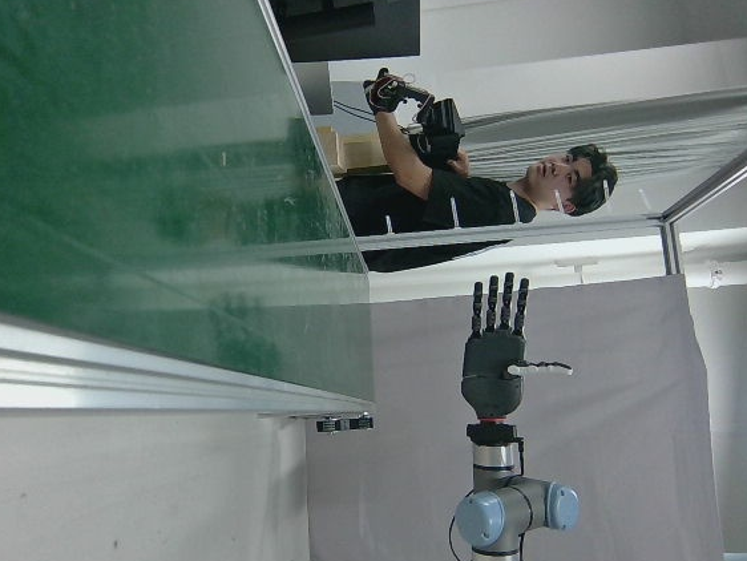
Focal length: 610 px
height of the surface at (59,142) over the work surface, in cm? 0.0 cm
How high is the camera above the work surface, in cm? 8.8 cm
